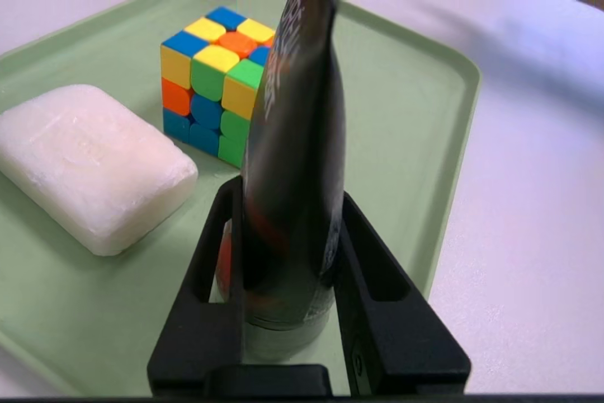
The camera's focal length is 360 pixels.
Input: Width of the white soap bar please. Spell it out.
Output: nine centimetres
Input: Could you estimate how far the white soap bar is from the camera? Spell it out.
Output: fifteen centimetres
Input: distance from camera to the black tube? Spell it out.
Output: eight centimetres
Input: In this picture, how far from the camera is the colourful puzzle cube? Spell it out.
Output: seventeen centimetres
